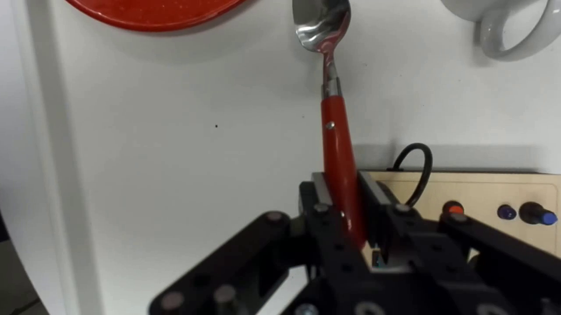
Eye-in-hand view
Query: Could you work out the distance between the spoon seen at <336, 131> and the spot at <139, 221>?
Result: About 21.3 centimeters
Query: Does the spoon seen at <336, 131> appear closer to the camera than the spot at <239, 106> in this picture? (Y/N)
Result: Y
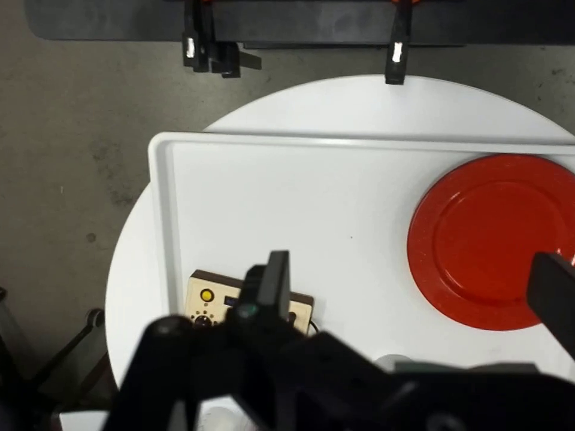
Query: Could you work out the distance between the bench seen at <324, 24> and the spot at <11, 87>?
Result: About 150.5 centimeters
Query: Does the spot at <11, 87> appear closer to the camera than the bench seen at <324, 24> in this picture? (Y/N)
Result: N
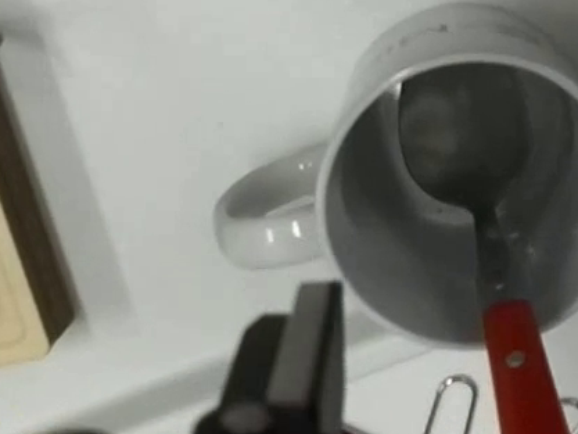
Query: Could you work out the distance between the red handle seen at <531, 422> and the white mug seen at <268, 221>?
Result: About 9.2 centimeters
Query: Does the white mug seen at <268, 221> appear closer to the camera than the red handle seen at <531, 422> in this picture? (Y/N)
Result: N
